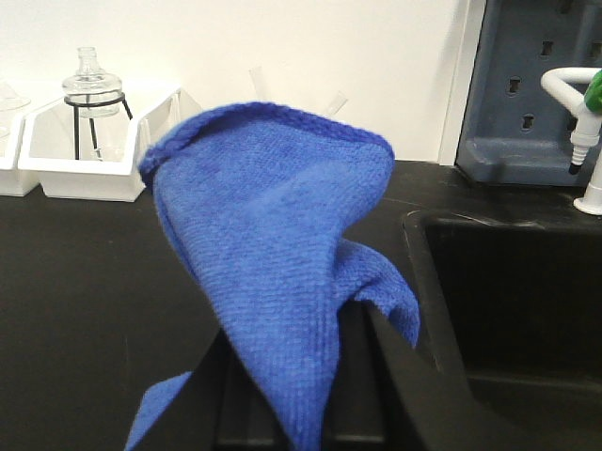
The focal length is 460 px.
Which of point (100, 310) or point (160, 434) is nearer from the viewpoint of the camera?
point (160, 434)

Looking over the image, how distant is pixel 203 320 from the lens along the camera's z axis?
45.2cm

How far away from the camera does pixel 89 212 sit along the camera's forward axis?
2.070 feet

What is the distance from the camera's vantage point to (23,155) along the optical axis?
24.73 inches

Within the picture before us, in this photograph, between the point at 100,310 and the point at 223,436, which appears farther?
the point at 100,310

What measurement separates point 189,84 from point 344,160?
2.335ft

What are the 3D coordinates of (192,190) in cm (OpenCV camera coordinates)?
(-2.8, -0.5, 11.9)

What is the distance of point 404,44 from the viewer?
73.2 centimetres

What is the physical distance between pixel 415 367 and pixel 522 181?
0.692 meters

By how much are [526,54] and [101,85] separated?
24.18 inches

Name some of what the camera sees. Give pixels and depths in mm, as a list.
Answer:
- tap (587, 125): 458 mm
- blue cloth (283, 255): 102 mm

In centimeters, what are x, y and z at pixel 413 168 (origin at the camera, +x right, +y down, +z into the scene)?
(19.0, -6.9, 78.9)

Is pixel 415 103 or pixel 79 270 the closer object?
pixel 79 270

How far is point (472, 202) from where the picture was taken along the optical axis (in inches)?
26.93

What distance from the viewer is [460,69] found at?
73.3 cm

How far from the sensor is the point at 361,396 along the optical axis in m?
0.085

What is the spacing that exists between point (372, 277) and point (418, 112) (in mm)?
711

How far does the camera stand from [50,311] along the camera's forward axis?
0.459 m
